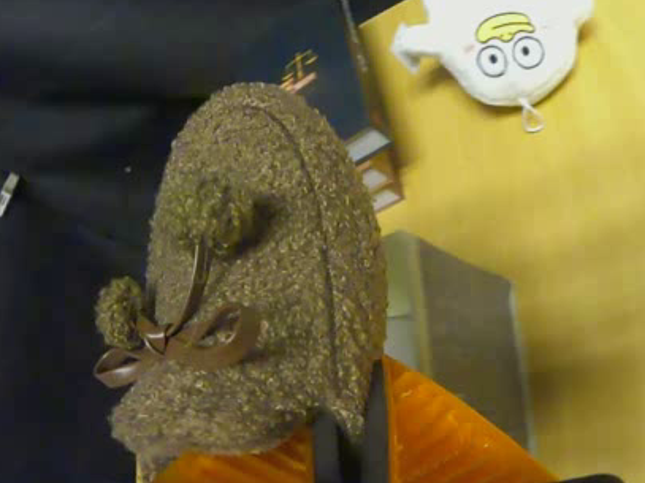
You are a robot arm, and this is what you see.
- pixel (555,287) distance to camera (inches): 15.8
- range to pixel (492,43) (inches): 16.1
- pixel (401,295) distance to camera (inches): 10.9
- sensor-to-pixel (493,265) distance (inches): 17.8
- line length pixel (493,265) to pixel (555,287) (inches): 2.6
- pixel (95,178) distance to camera (inches): 45.1
